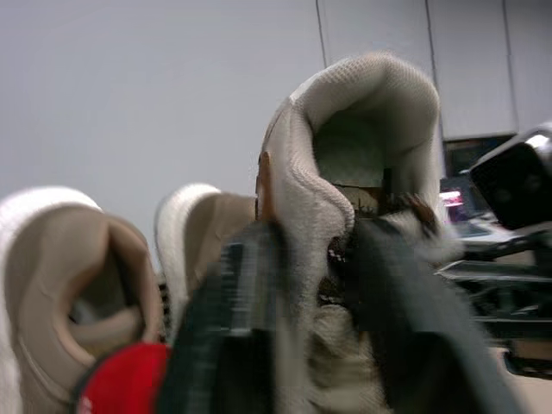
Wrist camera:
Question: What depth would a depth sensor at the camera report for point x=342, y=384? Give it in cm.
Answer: roughly 9.6cm

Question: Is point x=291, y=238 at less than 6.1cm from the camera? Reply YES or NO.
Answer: NO

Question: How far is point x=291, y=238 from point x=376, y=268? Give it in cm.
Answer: roughly 2.3cm

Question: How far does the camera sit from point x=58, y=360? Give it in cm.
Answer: roughly 17.9cm

